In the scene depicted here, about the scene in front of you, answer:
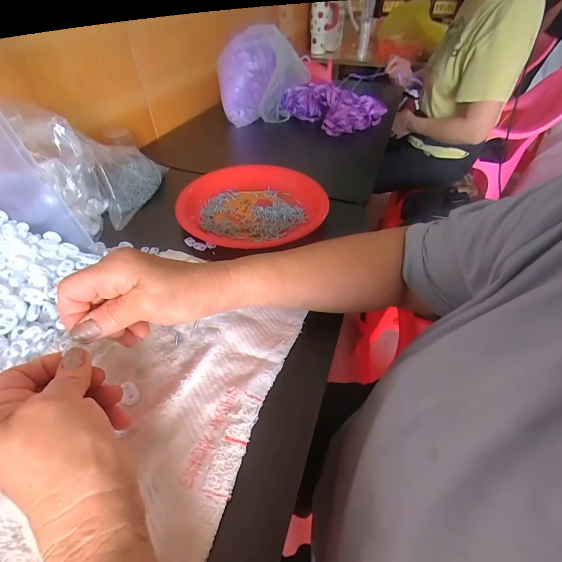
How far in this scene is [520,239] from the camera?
0.209 m

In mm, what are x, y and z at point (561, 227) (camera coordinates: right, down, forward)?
(178, -34, 190)

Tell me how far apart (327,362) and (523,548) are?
18.0 cm

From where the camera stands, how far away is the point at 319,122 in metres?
0.803

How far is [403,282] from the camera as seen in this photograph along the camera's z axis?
325 millimetres

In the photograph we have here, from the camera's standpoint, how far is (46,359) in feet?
0.714

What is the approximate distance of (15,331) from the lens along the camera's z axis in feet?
0.981

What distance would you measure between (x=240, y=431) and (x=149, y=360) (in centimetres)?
11.8

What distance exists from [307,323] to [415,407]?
0.447ft

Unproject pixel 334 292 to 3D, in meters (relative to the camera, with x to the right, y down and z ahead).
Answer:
(0.055, 0.012, 0.303)

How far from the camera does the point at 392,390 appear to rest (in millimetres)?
273

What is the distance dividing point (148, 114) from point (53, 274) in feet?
1.517

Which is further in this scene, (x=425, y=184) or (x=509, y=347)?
(x=425, y=184)

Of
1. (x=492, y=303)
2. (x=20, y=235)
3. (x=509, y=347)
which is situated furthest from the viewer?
(x=20, y=235)

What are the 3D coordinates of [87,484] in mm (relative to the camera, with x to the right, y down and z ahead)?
(-101, 106, 155)

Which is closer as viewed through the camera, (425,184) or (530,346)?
(530,346)

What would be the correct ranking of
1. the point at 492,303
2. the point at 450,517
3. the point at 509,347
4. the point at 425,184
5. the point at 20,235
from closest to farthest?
1. the point at 450,517
2. the point at 509,347
3. the point at 492,303
4. the point at 20,235
5. the point at 425,184

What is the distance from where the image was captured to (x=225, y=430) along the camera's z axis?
0.244 m

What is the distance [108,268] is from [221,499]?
185 millimetres

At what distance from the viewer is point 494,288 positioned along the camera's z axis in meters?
0.228

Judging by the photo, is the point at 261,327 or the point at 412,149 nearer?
the point at 261,327

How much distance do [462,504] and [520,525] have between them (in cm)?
2.7

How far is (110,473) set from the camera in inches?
6.48
